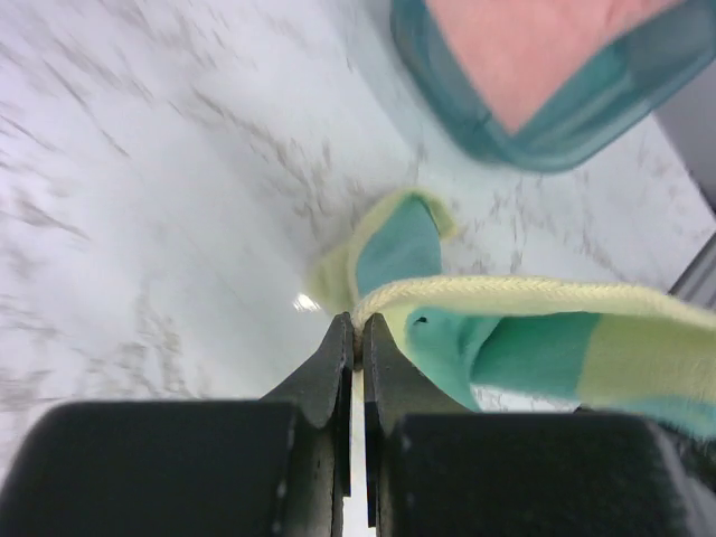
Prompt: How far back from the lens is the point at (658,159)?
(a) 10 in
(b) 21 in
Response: (b) 21 in

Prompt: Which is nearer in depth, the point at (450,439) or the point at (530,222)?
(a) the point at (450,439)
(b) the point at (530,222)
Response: (a) the point at (450,439)

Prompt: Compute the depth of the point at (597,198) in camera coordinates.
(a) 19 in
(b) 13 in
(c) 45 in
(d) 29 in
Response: (a) 19 in

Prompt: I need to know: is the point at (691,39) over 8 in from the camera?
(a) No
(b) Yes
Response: (b) Yes

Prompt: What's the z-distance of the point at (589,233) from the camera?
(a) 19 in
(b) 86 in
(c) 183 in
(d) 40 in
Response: (a) 19 in

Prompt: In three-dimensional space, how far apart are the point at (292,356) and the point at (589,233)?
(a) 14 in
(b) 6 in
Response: (a) 14 in

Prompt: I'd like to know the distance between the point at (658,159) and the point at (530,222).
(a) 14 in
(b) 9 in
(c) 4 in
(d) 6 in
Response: (b) 9 in

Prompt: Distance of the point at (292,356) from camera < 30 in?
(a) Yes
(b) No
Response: (a) Yes

